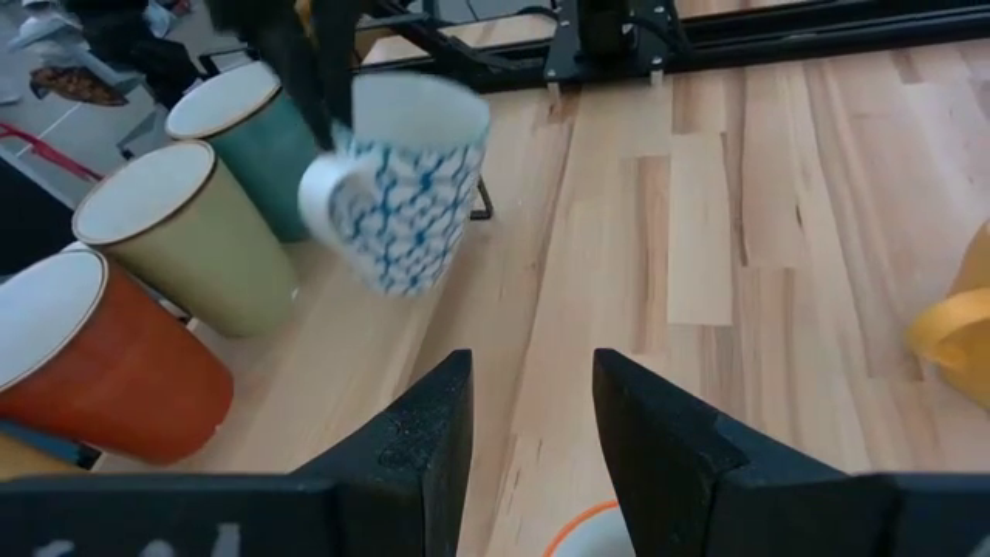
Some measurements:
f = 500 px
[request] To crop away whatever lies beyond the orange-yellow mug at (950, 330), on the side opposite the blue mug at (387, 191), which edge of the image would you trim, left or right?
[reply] Right
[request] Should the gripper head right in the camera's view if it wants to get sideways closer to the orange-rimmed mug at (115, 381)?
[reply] No
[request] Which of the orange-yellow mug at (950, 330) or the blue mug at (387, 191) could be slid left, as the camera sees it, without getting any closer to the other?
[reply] The blue mug
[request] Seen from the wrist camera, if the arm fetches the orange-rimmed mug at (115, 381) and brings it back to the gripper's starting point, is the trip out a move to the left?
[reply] Yes
